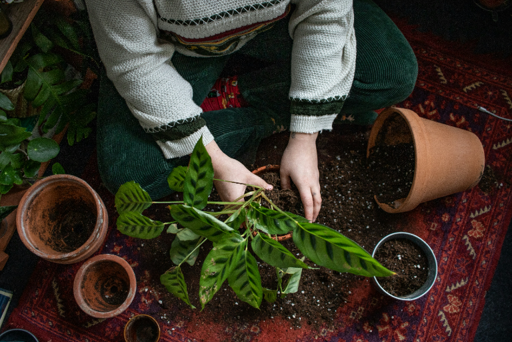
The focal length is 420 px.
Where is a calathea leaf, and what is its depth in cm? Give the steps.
Position in the image: (336, 250)
Edge pixels: (293, 230), (391, 274)
Apparent span = sqrt((391 - 293)**2 + (274 - 230)**2) = 107 px
Real span ~ 16.0 cm
Depth = focal length * real span / apparent span = 420 * 16.0 / 107 = 62.8 cm
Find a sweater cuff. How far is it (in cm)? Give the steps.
Position in the image: (185, 143)
Edge pixels: (163, 151), (211, 134)
Apparent span = sqrt((211 - 163)**2 + (151 - 134)**2) = 51 px
Real span ~ 11.3 cm
Depth = focal length * real span / apparent span = 420 * 11.3 / 51 = 93.1 cm
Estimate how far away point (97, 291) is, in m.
1.067
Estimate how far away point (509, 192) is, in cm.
118.6
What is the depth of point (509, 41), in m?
1.241
